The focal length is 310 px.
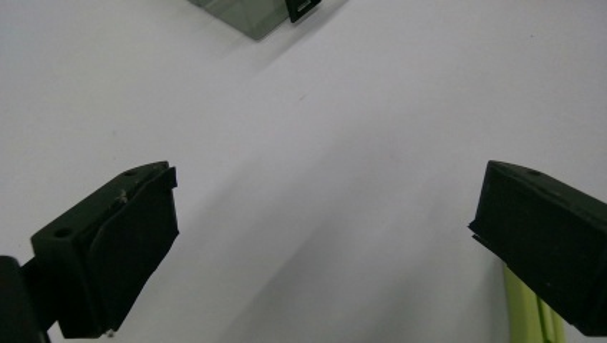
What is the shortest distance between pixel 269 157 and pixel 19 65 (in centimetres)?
21.4

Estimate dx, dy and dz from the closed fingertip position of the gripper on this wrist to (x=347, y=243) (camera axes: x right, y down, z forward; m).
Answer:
(0.009, 0.029, 0.020)

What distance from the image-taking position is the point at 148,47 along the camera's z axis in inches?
8.41

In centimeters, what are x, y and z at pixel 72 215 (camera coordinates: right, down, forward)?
(-4.7, 0.9, 6.3)

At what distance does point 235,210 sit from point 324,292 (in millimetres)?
55

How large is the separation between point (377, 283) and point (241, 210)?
6.8 cm

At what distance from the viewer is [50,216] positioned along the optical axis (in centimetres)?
15.9

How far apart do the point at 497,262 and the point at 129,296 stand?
126 millimetres

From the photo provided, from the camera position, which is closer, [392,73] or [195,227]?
[195,227]

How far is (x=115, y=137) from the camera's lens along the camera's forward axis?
179 millimetres

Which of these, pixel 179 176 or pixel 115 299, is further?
pixel 179 176

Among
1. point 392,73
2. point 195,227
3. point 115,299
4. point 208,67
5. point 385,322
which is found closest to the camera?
point 115,299

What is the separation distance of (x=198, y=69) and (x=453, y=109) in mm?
151

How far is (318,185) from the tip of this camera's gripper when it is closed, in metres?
0.035

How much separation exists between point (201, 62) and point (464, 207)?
0.567 ft

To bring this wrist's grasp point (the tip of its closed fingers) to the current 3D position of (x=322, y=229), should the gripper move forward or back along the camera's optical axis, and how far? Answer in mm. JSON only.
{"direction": "forward", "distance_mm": 25}

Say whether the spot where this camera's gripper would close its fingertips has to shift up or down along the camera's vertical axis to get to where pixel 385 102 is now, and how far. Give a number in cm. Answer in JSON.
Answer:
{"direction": "up", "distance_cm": 3.9}

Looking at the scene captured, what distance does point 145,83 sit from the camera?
0.646ft

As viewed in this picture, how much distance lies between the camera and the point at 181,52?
20.6 centimetres

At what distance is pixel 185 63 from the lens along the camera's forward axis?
0.656 feet

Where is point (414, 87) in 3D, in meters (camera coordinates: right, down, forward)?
(0.059, -0.045, 0.165)

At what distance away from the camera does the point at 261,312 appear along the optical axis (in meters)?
0.124

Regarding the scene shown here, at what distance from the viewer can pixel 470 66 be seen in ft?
0.548

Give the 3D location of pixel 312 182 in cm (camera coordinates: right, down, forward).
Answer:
(0.4, 0.5, 14.8)

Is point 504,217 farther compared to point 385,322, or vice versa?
point 385,322

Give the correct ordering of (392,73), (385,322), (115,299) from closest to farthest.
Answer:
(115,299)
(385,322)
(392,73)

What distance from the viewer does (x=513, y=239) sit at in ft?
0.257
